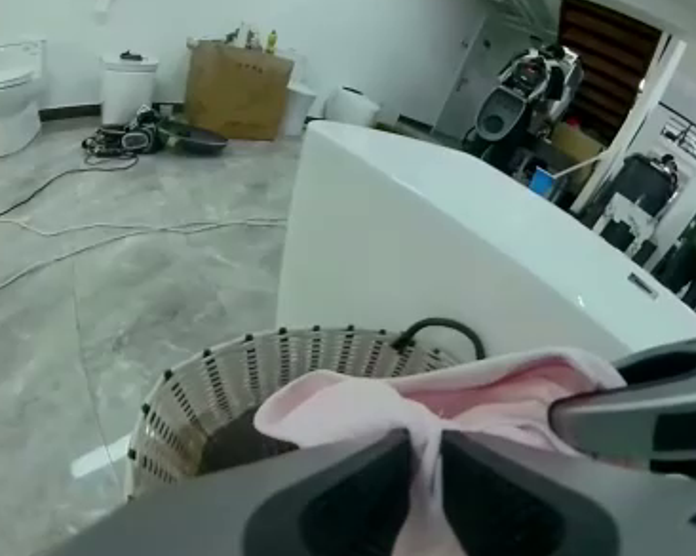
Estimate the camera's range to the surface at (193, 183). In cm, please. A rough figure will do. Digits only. 140
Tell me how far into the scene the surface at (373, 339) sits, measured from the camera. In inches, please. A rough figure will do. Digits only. 15
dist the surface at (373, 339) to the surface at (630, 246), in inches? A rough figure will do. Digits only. 103
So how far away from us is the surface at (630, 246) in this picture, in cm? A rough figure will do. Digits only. 162
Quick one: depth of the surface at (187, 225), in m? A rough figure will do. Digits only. 1.13
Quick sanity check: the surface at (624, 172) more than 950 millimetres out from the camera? yes
